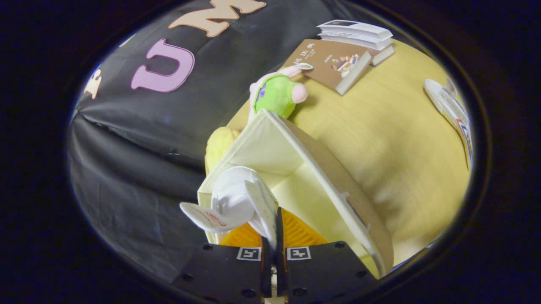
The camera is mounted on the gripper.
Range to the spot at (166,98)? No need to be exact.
I'd say 20 in.

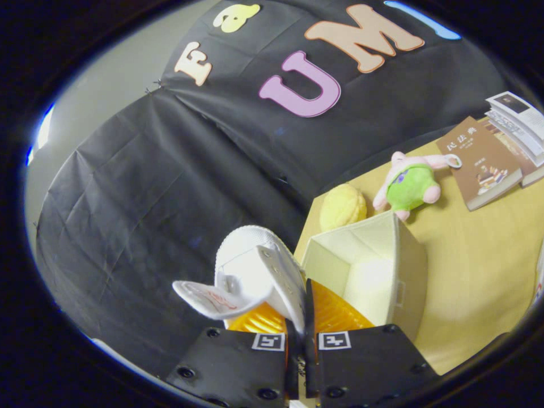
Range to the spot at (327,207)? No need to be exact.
I'd say 23 in.

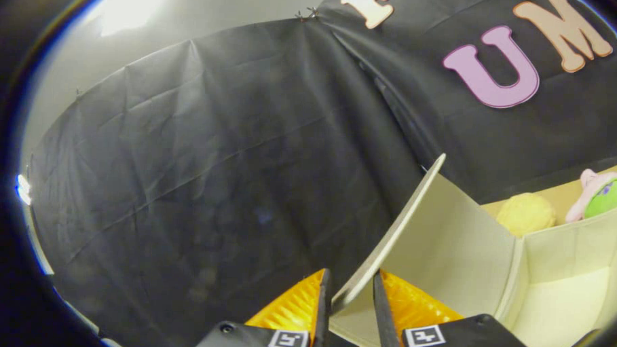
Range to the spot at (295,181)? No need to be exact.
I'd say 27 in.

